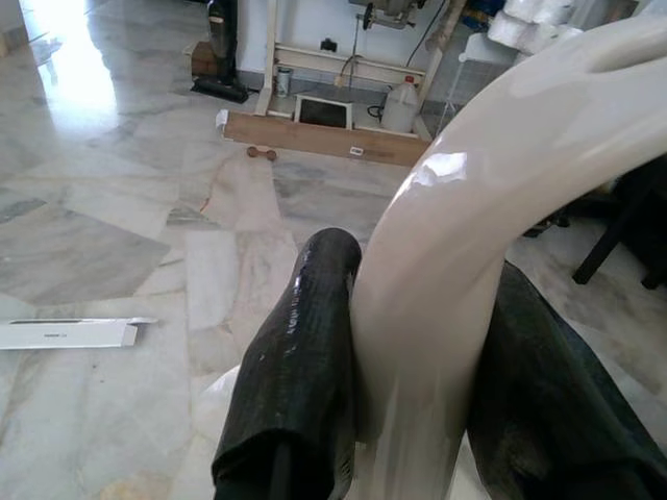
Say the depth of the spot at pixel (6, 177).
The camera is 120.7 cm from the spot at pixel (6, 177).
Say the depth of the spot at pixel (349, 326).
The camera is 6.6 cm from the spot at pixel (349, 326).
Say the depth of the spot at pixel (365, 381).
The camera is 6.7 cm from the spot at pixel (365, 381).
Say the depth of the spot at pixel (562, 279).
The camera is 130.1 cm from the spot at pixel (562, 279).
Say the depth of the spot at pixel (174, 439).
The camera is 74.2 cm from the spot at pixel (174, 439).
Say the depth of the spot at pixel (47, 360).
The camera is 80.9 cm from the spot at pixel (47, 360).
